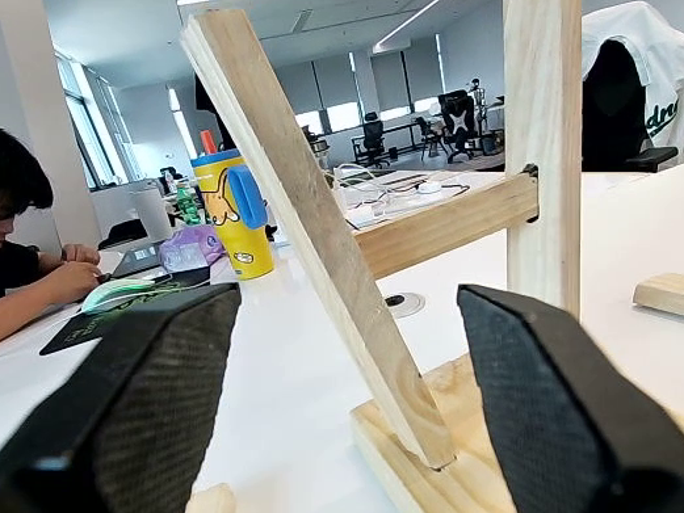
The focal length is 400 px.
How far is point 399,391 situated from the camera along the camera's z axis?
0.177 m

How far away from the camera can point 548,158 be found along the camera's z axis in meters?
0.207

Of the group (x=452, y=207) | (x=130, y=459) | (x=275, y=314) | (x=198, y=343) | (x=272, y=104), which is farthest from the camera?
(x=275, y=314)

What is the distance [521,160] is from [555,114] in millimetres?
27

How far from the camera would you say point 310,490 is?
0.228 meters

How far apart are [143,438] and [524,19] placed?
0.784 feet

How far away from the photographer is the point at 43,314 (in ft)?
2.514

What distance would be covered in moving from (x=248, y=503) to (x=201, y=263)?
0.645m

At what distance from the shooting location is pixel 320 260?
157 millimetres

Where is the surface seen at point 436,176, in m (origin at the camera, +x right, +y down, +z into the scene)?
(0.285, -0.240, 1.202)

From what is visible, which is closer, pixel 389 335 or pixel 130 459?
pixel 130 459

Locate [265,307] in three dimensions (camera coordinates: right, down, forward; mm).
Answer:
(-101, 68, 524)

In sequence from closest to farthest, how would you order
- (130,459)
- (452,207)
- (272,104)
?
1. (130,459)
2. (272,104)
3. (452,207)

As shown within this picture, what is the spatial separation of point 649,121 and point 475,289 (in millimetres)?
1758

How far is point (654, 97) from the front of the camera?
4.519 ft

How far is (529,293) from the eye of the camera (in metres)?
0.225

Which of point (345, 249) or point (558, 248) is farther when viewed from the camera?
point (558, 248)

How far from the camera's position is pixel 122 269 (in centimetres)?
98.1

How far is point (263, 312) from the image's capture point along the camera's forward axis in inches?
19.86

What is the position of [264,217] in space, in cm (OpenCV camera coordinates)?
(-12.4, -6.3, 63.9)

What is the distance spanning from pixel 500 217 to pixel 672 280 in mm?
211

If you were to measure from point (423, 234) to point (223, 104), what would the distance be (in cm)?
10.3

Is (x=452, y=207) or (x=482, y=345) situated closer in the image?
(x=482, y=345)
